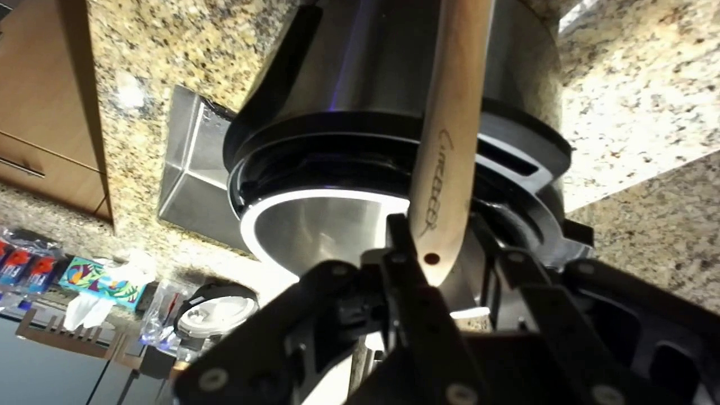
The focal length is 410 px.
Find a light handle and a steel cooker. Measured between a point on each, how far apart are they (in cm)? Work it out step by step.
Light handle: pixel (450, 141), depth ≈ 14.5 cm
Steel cooker: pixel (382, 79), depth ≈ 23.1 cm
Offset in the image plane ≈ 5.1 cm
Depth offset = 23.1 - 14.5 = 8.6 cm
Distance = √(offset in the image plane² + depth offset²) = √(5.1² + 8.6²) = 10.0 cm
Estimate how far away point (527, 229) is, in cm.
23.0
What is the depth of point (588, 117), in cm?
40.7
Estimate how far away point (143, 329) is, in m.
1.267
